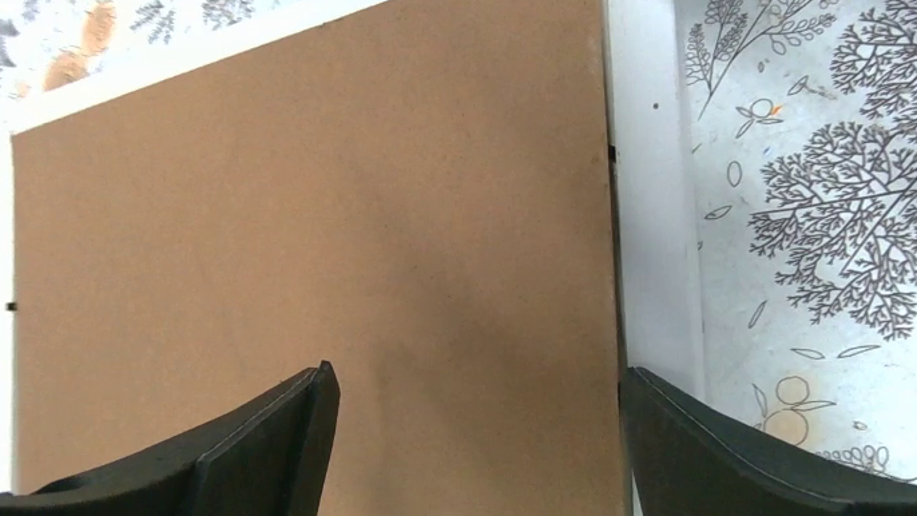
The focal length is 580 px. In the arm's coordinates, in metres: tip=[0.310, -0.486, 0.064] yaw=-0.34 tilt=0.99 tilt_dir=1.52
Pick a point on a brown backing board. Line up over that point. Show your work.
Brown backing board: pixel (332, 201)
Spot straight below the gripper: (502, 370)
Gap right in the picture ≈ -0.067 m
Gap up in the picture ≈ 0.057 m
Picture right, in the arm's axes = (cos(yaw), sin(yaw)) = (cos(-0.34), sin(-0.34)) = (0.943, -0.333)
Picture up, in the arm's axes = (-sin(yaw), cos(yaw)) = (0.333, 0.943)
Move = gap right × picture right + gap up × picture up = -0.067 × (0.943, -0.333) + 0.057 × (0.333, 0.943) = (-0.044, 0.076) m
Target = tip + move = (0.310, -0.486) + (-0.044, 0.076) = (0.266, -0.410) m
Distance to move = √((-0.044)² + 0.076²) = 0.088 m
Lined up to begin with (within 0.02 m)? 0.088 ≥ 0.02, so no
